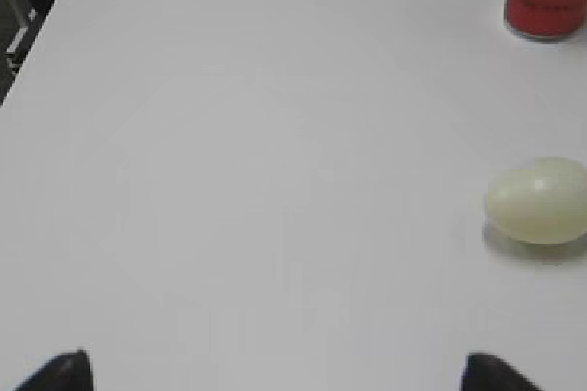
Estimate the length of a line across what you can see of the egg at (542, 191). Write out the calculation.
Physical size ≈ 4.3 cm
Edges: (540, 159), (547, 245)
Size in pixels = √((547 − 540)² + (245 − 159)²) = 86 px
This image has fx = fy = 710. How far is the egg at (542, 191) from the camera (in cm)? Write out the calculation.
Distance from the camera = focal length × physical size / size in pixels = 710 × 4.3 / 86 = 35.5 cm
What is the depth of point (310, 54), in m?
0.500
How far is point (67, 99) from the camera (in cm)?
49.3
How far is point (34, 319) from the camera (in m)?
0.384
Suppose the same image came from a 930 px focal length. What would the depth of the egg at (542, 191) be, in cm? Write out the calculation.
Distance from the camera = focal length × physical size / size in pixels = 930 × 4.3 / 86 = 46.5 cm
